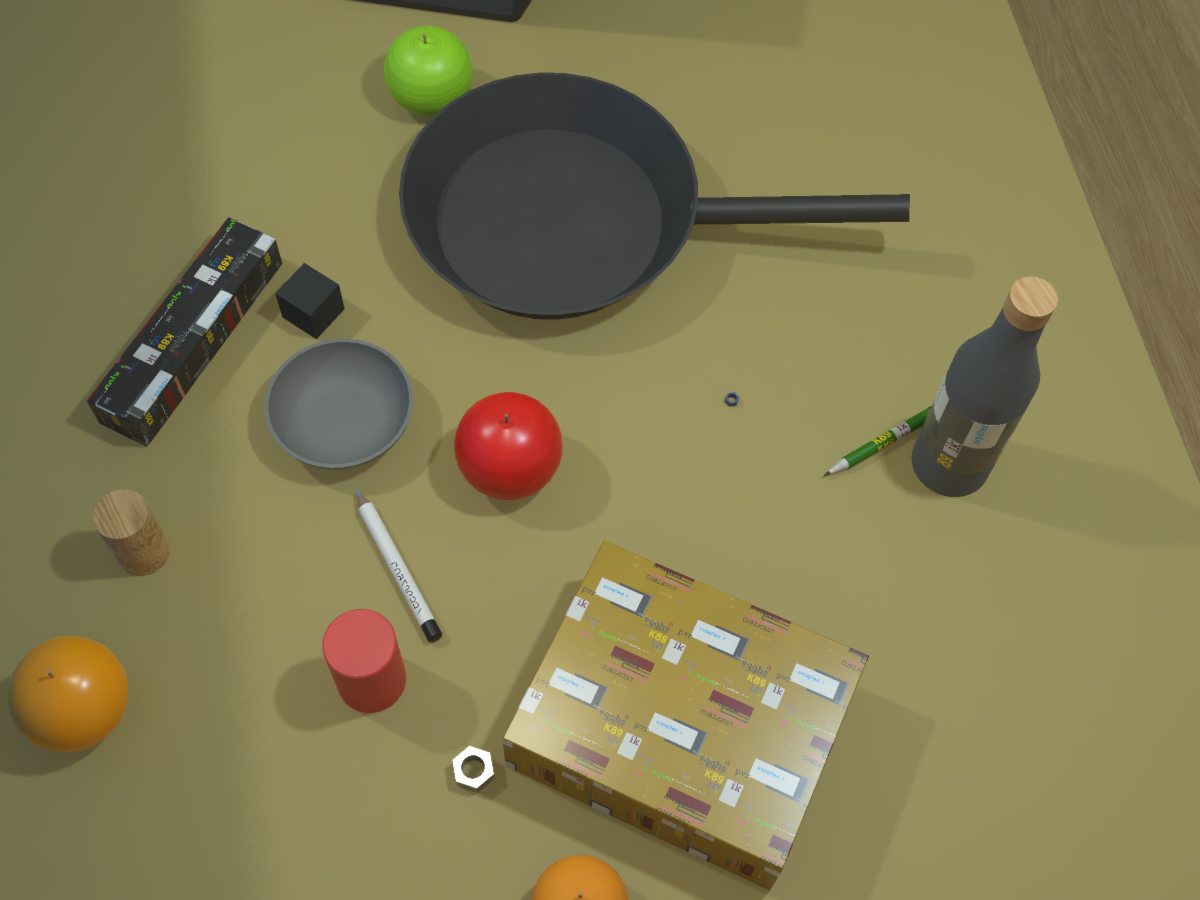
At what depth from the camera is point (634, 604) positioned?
103.2 centimetres

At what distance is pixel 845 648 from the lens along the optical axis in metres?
1.021

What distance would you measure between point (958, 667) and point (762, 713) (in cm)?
17.5

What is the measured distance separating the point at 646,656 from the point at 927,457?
27.3cm

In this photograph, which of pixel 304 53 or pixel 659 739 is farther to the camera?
pixel 304 53

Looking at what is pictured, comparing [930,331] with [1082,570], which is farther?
[930,331]

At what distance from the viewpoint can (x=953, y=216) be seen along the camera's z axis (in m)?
1.270

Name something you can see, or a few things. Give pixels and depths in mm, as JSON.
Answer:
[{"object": "cylinder", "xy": [364, 660], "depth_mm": 1000}, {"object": "box", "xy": [685, 713], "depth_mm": 998}]

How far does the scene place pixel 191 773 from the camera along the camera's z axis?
104.0 centimetres

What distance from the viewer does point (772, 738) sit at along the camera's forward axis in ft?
3.252

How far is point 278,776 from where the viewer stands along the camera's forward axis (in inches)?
40.95

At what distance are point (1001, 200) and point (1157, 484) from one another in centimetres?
27.9

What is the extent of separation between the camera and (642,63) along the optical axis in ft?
4.391

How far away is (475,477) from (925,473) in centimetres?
33.8

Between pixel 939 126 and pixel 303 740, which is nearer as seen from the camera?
pixel 303 740

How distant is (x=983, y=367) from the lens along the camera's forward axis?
3.321ft

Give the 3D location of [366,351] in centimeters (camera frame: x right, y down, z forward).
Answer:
(-18.0, -7.6, 116.9)

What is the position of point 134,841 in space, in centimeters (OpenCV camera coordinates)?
(-31.2, 26.2, 101.8)
